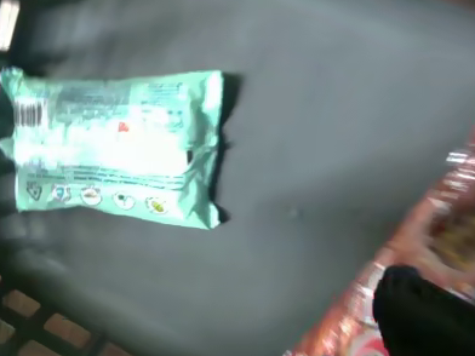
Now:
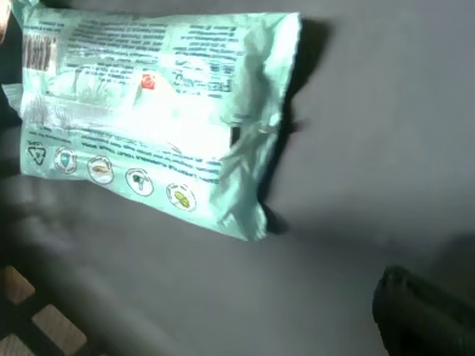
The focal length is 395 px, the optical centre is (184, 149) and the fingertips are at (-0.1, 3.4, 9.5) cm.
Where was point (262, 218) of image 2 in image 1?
[215, 211]
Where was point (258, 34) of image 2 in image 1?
[196, 87]
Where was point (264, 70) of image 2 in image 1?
[202, 110]
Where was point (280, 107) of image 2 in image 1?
[216, 133]
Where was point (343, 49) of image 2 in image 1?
[252, 91]
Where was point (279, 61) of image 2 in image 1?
[211, 103]
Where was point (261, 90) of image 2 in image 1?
[202, 123]
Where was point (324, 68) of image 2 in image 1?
[240, 105]
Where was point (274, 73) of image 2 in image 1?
[209, 111]
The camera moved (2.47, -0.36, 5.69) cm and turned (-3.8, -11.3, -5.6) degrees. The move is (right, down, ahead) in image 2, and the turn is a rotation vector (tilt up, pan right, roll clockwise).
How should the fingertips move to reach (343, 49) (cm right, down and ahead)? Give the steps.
In image 1: (252, 91)
Lens distortion: small
With the camera's turn undone = (252, 91) rotated by (3.8, 11.3, 5.6) degrees = (345, 71)
Shift in y = 71 − 49 = 22 px
Pixels from centre = 71 − 149 = -78 px
Depth = (focal length × move down − pixels from centre × move ahead) / shift = (395 × (-0.36) − (-78) × 5.69) / 22 = (-142.2 − (-443.82)) / 22 = 301.62 / 22 = 13.7 cm
Right of the camera = (x − centre x) × depth / focal length = (343 − 184) × 13.7 / 395 = 5.5 cm
Down from the camera = (y − centre y) × depth / focal length = (49 − 149) × 13.7 / 395 = -3.5 cm
From the fingertips = (right, down, depth) − fingertips = (5.5, -3.5, 13.7) − (-0.1, 3.4, 9.5) = (5.6, -6.9, 4.2) cm
Between the fingers? no
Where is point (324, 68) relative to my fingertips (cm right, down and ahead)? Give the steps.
In image 1: (240, 105)
Lens distortion: small, but the point shifts too little to triangulate reliably
Estimated depth ≈ 14.0 cm
Right of the camera = (x − centre x) × depth / focal length = (324 − 184) × 14.0 / 395 = 5.0 cm
Down from the camera = (y − centre y) × depth / focal length = (68 − 149) × 14.0 / 395 = -2.9 cm
From the fingertips = (right, down, depth) − fingertips = (5.0, -2.9, 14.0) − (-0.1, 3.4, 9.5) = (5.1, -6.3, 4.5) cm
Between the fingers? no
